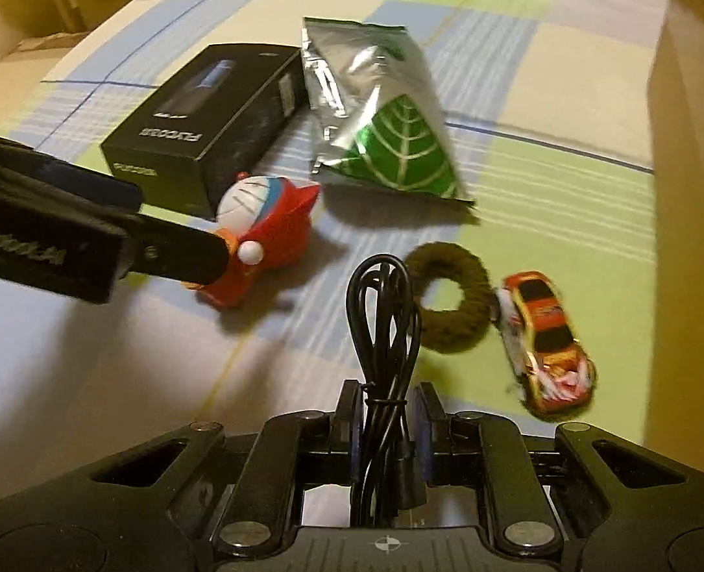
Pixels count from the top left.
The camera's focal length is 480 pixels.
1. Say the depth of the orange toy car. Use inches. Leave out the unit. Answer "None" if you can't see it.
7.0
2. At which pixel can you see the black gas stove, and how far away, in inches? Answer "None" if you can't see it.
None
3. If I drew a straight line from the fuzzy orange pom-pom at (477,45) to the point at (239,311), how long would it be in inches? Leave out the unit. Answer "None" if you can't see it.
None
